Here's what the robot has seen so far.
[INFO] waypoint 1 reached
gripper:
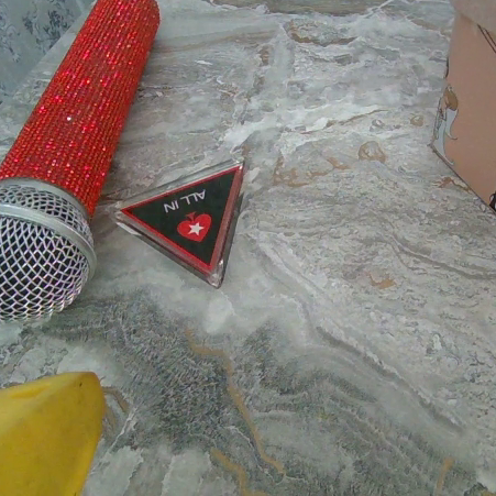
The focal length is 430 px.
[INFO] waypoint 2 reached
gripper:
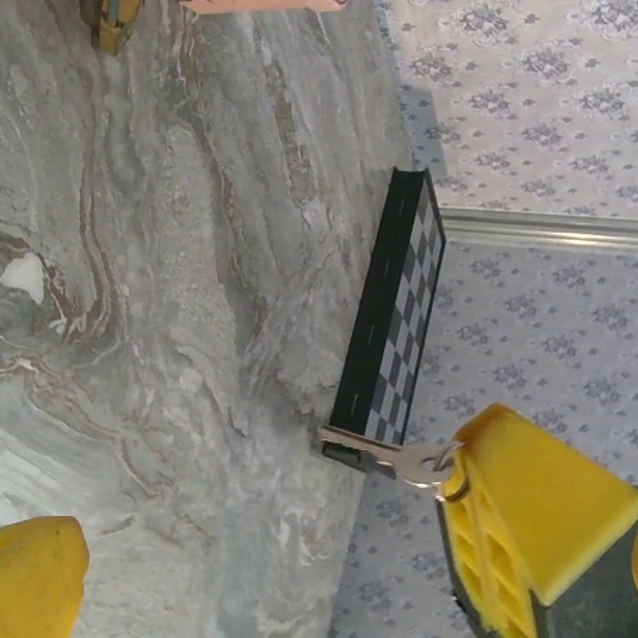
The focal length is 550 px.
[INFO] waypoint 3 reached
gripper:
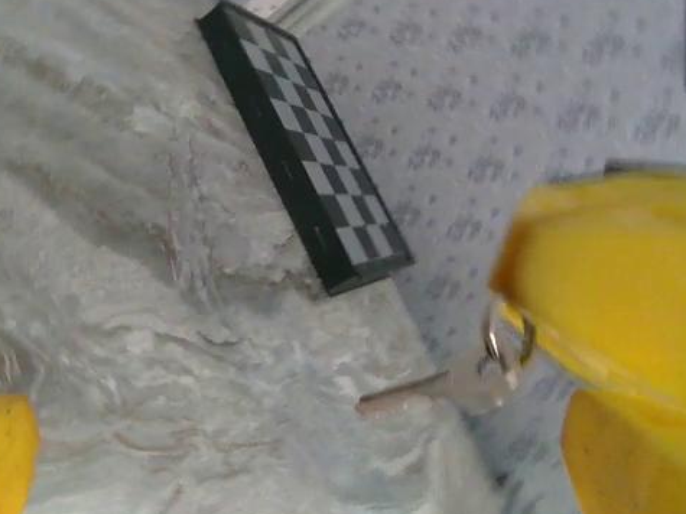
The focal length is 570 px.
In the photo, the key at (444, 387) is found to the right of the gripper.
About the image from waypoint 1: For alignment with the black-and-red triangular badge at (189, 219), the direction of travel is left.
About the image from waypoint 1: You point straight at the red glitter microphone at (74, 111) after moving 112 mm left and 37 mm up.
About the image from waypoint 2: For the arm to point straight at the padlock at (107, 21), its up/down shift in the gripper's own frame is 92 mm up.
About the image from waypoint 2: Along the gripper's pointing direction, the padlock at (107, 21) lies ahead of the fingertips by 186 mm.
